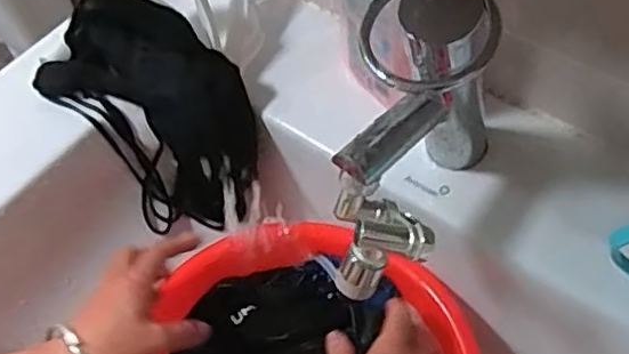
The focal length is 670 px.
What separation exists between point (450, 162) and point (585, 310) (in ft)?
0.51

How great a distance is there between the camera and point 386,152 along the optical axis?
0.41 m

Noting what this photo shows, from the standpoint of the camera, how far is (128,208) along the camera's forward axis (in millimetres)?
628

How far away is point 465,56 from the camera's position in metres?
0.38

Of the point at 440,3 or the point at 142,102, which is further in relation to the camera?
the point at 142,102

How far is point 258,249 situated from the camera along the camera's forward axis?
2.016 feet

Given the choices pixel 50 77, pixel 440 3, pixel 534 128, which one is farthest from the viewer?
pixel 50 77

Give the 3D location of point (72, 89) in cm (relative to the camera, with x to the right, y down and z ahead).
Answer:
(-21.7, -7.8, 61.6)

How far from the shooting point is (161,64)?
2.016 ft

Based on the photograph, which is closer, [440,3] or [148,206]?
[440,3]

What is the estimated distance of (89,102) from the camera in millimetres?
618

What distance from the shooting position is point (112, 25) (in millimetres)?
604

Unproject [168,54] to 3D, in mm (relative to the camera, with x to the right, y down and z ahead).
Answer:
(-130, -109, 609)

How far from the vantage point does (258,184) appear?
2.017 ft

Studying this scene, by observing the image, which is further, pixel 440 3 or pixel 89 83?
pixel 89 83

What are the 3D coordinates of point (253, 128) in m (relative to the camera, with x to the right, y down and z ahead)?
(-0.053, -0.043, 0.597)

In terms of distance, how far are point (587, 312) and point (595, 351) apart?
0.132ft

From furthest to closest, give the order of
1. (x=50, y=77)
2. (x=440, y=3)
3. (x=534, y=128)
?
1. (x=50, y=77)
2. (x=534, y=128)
3. (x=440, y=3)

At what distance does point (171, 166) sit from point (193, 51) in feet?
0.38

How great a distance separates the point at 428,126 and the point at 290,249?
0.743 feet

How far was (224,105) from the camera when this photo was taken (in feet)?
1.91

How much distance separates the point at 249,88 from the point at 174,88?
2.61 inches

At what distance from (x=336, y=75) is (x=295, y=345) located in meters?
0.24
